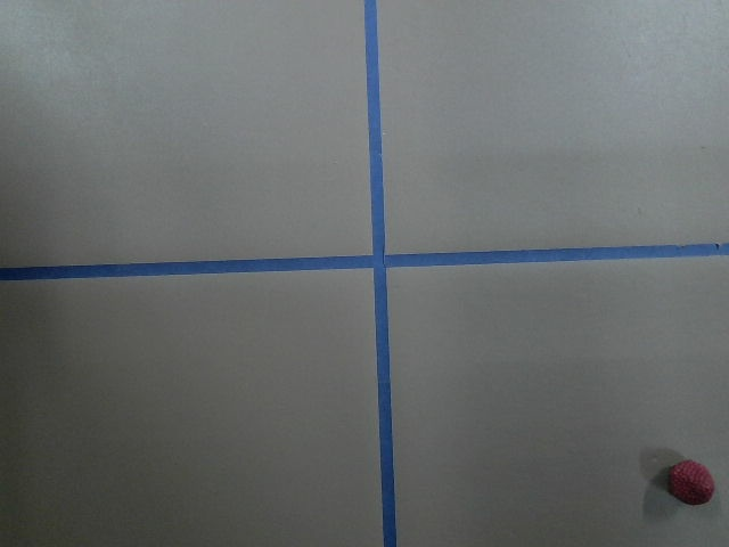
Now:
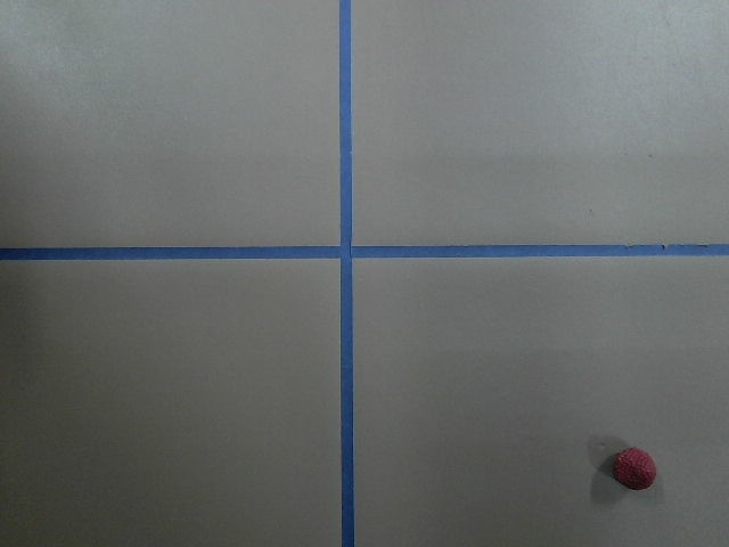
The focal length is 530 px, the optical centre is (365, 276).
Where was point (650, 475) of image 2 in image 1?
[710, 491]
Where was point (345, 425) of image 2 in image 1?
[384, 443]
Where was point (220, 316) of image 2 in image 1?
[249, 332]
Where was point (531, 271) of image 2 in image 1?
[577, 276]
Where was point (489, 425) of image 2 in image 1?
[535, 440]
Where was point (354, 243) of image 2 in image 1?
[388, 251]
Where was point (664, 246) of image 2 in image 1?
[719, 245]
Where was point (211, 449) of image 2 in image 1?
[245, 471]
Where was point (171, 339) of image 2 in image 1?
[199, 357]
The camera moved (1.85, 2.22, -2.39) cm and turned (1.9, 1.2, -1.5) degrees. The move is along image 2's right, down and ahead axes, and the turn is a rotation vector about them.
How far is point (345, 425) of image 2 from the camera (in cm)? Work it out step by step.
Same point in image 1: (384, 443)
Lens distortion: small
With the camera's turn undone = (384, 443) rotated by (-1.9, -1.2, 1.5) degrees = (368, 463)
Disparity in y = 463 - 425 = 38 px
Pixels from centre = 463 - 276 = 187 px
Depth = (focal length * move down - pixels from centre * move ahead) / disparity = (530 * 2.22 - 187 * (-2.39)) / 38 = (1176.6 - (-446.93)) / 38 = 1623.53 / 38 = 42.7 cm
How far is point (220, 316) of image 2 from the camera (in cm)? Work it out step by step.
Same point in image 1: (249, 332)
Lens distortion: small
With the camera's turn undone = (249, 332) rotated by (-1.9, -1.2, 1.5) degrees = (235, 347)
Disparity in y = 347 - 316 = 31 px
Pixels from centre = 347 - 276 = 71 px
Depth = (focal length * move down - pixels from centre * move ahead) / disparity = (530 * 2.22 - 71 * (-2.39)) / 31 = (1176.6 - (-169.69)) / 31 = 1346.29 / 31 = 43.4 cm
